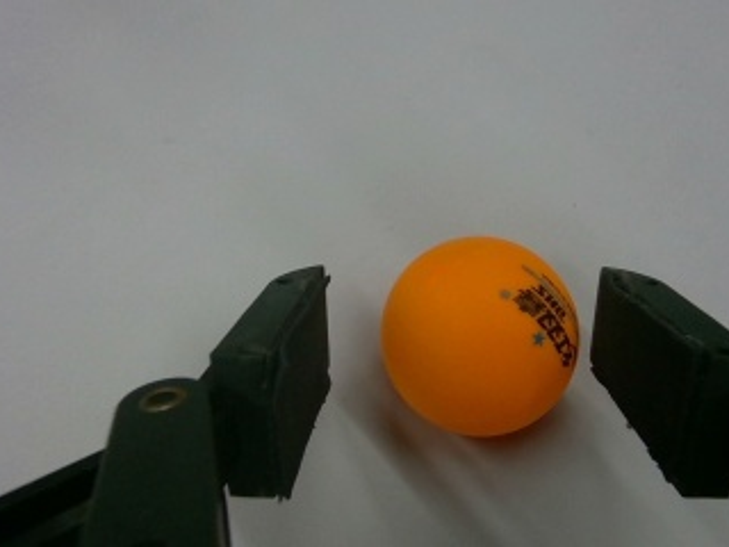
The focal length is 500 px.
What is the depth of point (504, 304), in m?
0.08
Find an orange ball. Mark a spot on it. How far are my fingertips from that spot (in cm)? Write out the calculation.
Where the fingertips would meet: at (459, 310), depth ≈ 11.2 cm
Orange ball: at (479, 324), depth ≈ 8.4 cm
Ahead = object depth − fingertip depth = 8.4 − 11.2 = -2.8 cm
Right of the fingertips ≈ 0.1 cm
Down from the fingertips ≈ 0.0 cm
Total distance = √(ahead² + right² + down²) = √((-2.8)² + 0.1² + 0.0²) = 2.8 cm
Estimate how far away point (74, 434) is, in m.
0.10
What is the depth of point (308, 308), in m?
0.08
